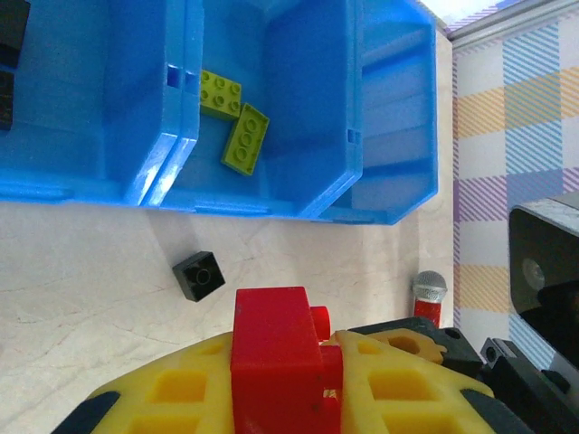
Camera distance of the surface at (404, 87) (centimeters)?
Approx. 41.7 centimeters.
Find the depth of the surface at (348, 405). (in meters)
Approx. 0.060 meters.
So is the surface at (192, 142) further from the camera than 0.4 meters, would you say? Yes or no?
No.
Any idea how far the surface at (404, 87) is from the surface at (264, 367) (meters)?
Approx. 0.419 meters.
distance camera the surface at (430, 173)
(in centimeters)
Approx. 39.0 centimeters.
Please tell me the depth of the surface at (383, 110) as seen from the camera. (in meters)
Approx. 0.436 meters.
